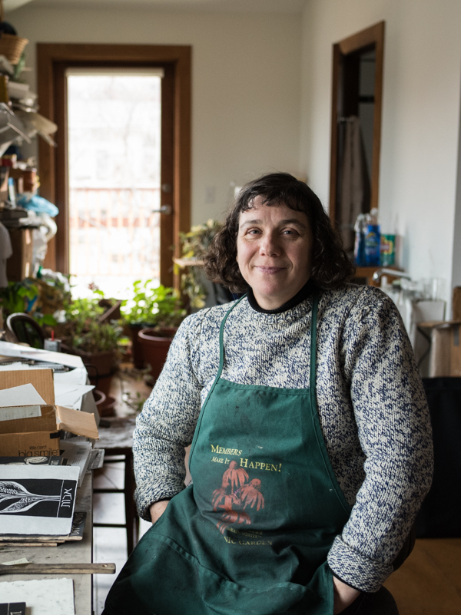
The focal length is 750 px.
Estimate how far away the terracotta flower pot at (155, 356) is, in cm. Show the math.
Edge pixels: (172, 328), (154, 379)
Real size ≈ 34.6 cm
Size in the image = √((172 − 154)² + (379 − 328)²) = 54 px
Depth = focal length × real size ÷ size in the image = 750 × 34.6 ÷ 54 = 480.6 cm
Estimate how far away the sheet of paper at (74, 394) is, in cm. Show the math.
Edge pixels: (54, 385), (93, 388)
Real size ≈ 10.3 cm
Size in the image = √((93 − 54)² + (388 − 385)²) = 39 px
Depth = focal length × real size ÷ size in the image = 750 × 10.3 ÷ 39 = 198.1 cm
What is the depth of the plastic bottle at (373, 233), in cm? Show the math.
Edge pixels: (372, 208), (372, 266)
Real size ≈ 31.0 cm
Size in the image = 266 − 208 = 58 px
Depth = focal length × real size ÷ size in the image = 750 × 31.0 ÷ 58 = 400.9 cm
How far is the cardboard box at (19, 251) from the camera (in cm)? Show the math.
Edge pixels: (21, 227), (17, 281)
Real size ≈ 26.6 cm
Size in the image = √((21 − 17)² + (281 − 227)²) = 54 px
Depth = focal length × real size ÷ size in the image = 750 × 26.6 ÷ 54 = 369.4 cm
